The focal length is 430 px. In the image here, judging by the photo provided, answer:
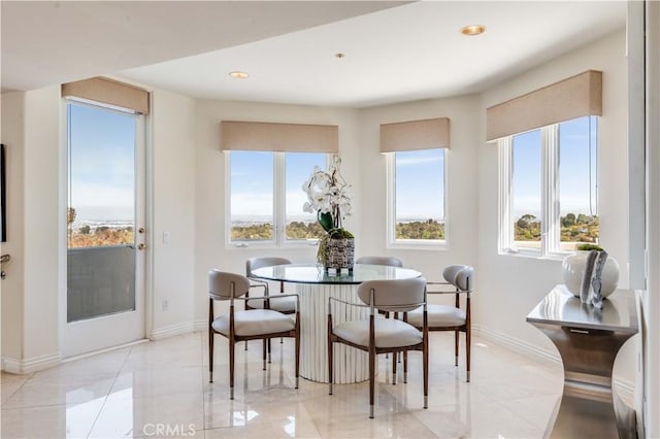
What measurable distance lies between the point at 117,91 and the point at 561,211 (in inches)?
158

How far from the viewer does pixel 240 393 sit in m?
2.94

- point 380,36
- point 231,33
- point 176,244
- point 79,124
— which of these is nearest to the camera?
point 231,33

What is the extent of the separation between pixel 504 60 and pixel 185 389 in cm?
350

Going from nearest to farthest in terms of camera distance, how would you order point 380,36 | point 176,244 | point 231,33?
point 231,33, point 380,36, point 176,244

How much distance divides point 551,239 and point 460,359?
126 cm

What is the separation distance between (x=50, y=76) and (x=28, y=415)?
2.13m

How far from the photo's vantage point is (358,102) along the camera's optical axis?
485cm

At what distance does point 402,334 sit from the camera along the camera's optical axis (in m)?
2.70

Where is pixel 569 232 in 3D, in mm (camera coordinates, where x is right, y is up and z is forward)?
(1925, -104, 3480)

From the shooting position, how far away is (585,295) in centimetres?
212

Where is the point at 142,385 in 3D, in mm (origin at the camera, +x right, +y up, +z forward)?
(-1321, -1175, 3059)

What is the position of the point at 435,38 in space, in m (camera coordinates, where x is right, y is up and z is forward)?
(0.75, 1.29, 3.09)

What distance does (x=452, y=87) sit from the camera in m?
4.26

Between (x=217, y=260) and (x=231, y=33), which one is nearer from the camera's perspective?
(x=231, y=33)

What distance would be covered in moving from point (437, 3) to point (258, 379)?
9.16ft

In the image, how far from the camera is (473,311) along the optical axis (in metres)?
4.49

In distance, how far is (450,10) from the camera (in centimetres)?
265

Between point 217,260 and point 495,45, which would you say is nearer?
point 495,45

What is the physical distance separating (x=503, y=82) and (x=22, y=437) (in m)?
4.46

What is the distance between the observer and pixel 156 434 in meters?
2.36

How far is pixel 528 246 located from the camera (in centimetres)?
391

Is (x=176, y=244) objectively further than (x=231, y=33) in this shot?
Yes
